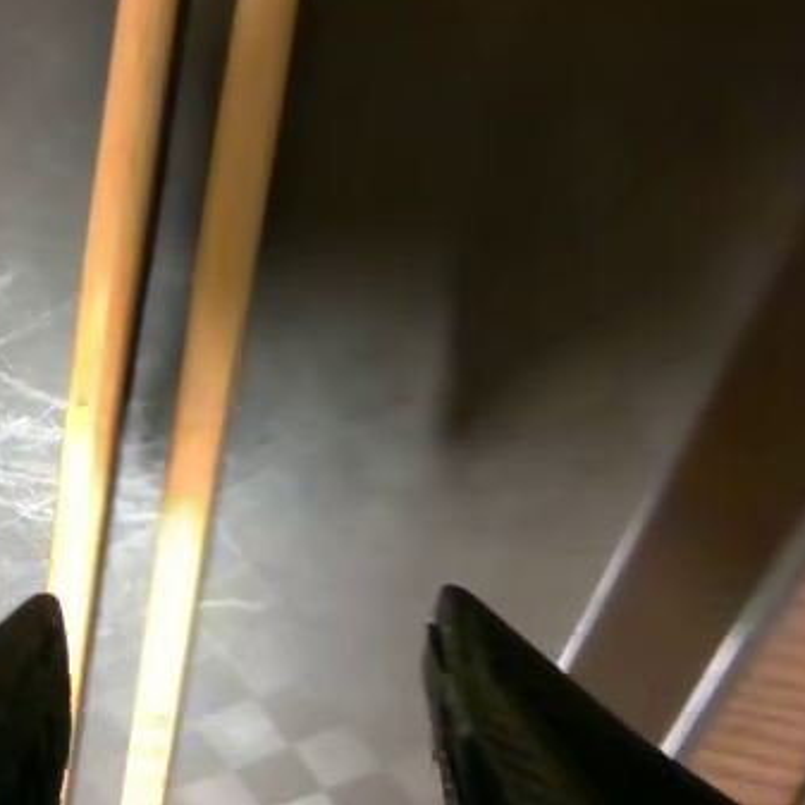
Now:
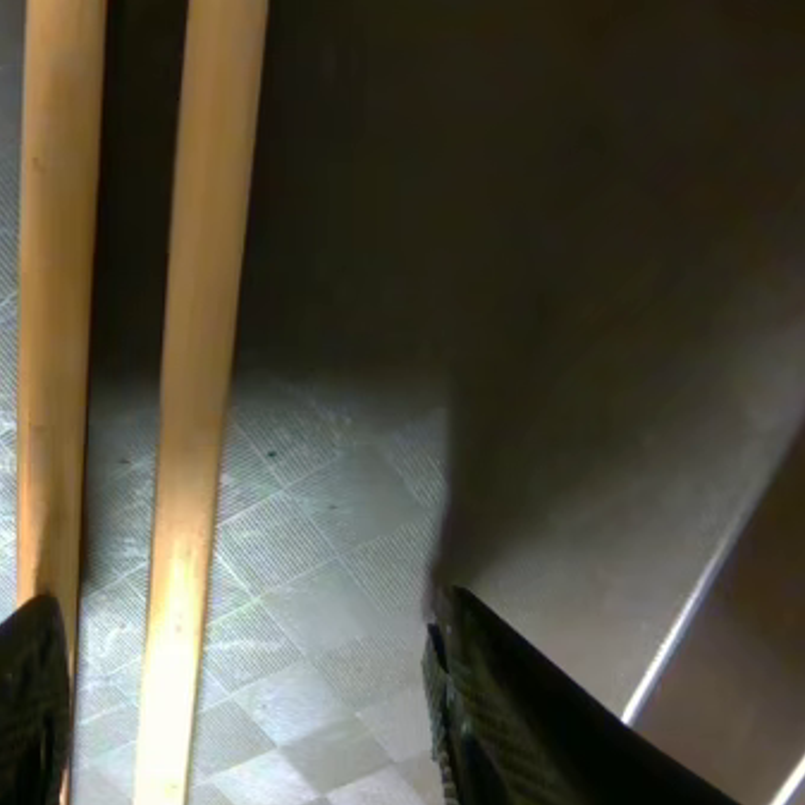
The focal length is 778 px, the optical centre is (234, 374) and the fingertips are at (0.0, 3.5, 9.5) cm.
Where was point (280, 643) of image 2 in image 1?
[263, 604]
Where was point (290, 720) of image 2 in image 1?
[268, 674]
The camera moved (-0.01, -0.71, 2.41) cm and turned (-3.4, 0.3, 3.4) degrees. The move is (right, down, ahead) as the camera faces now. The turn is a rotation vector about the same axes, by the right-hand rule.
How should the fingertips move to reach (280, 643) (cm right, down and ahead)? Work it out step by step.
Match in image 1: (263, 604)
Lens distortion: small
Corrected for the turn = (263, 604) rotated by (3.4, -0.3, -3.4) degrees = (271, 553)
Disparity in y = 553 - 643 = -90 px
Pixels from centre = 553 - 374 = 179 px
Depth = (focal length × move down - pixels from centre × move ahead) / disparity = (778 × (-0.71) - 179 × 2.41) / (-90) = (-552.38 - 431.39) / (-90) = -983.77 / (-90) = 10.9 cm
Right of the camera = (x - centre x) × depth / focal length = (280 - 234) × 10.9 / 778 = 0.6 cm
Down from the camera = (y - centre y) × depth / focal length = (643 - 374) × 10.9 / 778 = 3.8 cm
Offset = (right, down, depth) - fingertips = (0.6, 3.8, 10.9) - (0.0, 3.5, 9.5) = (0.6, 0.3, 1.4) cm
Would closing now pinch that exact spot? maybe
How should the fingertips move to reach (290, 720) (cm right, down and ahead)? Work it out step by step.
Match in image 1: (268, 674)
Lens distortion: small
Corrected for the turn = (268, 674) rotated by (3.4, -0.3, -3.4) degrees = (279, 620)
Disparity in y = 620 - 720 = -100 px
Pixels from centre = 620 - 374 = 246 px
Depth = (focal length × move down - pixels from centre × move ahead) / disparity = (778 × (-0.71) - 246 × 2.41) / (-100) = (-552.38 - 592.86) / (-100) = -1145.24 / (-100) = 11.5 cm
Right of the camera = (x - centre x) × depth / focal length = (290 - 234) × 11.5 / 778 = 0.8 cm
Down from the camera = (y - centre y) × depth / focal length = (720 - 374) × 11.5 / 778 = 5.1 cm
Offset = (right, down, depth) - fingertips = (0.8, 5.1, 11.5) - (0.0, 3.5, 9.5) = (0.8, 1.6, 2.0) cm
Would closing now pinch that exact spot? no
